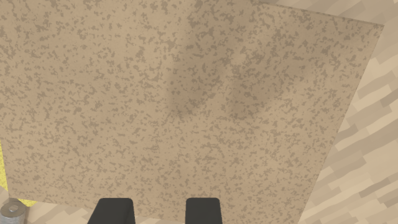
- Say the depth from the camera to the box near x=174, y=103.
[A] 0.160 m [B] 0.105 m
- B
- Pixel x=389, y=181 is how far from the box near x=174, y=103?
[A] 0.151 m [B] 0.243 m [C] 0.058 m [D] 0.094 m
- B
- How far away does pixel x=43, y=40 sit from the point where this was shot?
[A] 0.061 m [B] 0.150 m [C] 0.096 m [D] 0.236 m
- C
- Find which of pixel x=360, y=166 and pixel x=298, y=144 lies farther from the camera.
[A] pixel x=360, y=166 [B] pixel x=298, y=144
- A
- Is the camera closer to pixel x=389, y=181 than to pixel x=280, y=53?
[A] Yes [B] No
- B
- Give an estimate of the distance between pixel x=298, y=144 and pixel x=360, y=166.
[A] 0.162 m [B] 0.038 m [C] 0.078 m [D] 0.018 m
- A
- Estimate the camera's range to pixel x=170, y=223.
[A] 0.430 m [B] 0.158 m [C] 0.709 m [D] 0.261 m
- D
